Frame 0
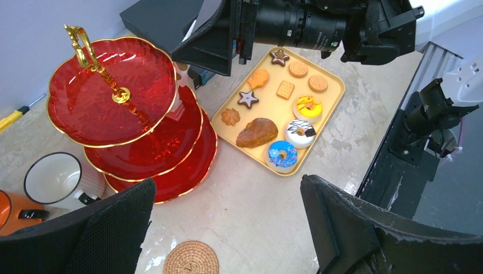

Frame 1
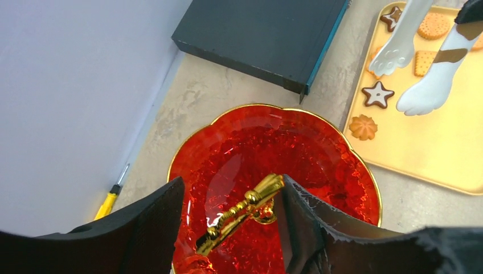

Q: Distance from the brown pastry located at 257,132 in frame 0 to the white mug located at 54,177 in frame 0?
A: 40.4 centimetres.
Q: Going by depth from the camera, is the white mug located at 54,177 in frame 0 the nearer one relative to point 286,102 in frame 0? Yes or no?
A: Yes.
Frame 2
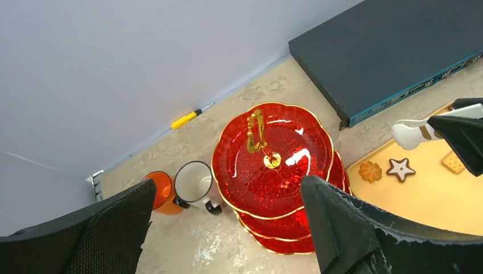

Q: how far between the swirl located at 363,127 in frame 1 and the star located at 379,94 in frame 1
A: 6.4 centimetres.
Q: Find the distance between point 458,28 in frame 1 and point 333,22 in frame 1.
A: 27.9 centimetres.
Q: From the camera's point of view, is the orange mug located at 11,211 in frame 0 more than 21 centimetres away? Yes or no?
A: Yes.
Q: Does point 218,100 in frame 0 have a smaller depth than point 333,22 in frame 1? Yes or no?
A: No.
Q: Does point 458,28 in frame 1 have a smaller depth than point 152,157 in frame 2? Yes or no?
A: Yes.
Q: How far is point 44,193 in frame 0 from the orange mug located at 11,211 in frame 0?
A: 5.1 centimetres.
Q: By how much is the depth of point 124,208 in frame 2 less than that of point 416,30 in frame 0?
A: 16.6 centimetres.
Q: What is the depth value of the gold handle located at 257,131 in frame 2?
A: 34.3 centimetres.
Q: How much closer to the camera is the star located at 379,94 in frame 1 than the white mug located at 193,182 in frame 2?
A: 13.9 centimetres.
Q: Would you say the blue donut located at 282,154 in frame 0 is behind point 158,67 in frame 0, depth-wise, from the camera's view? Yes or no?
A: Yes.
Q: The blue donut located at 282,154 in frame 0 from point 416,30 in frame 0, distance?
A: 31.2 centimetres.
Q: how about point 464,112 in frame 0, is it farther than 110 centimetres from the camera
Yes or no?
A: No.
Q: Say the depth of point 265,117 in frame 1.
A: 19.3 centimetres.
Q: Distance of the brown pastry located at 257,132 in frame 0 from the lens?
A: 53.5 centimetres.
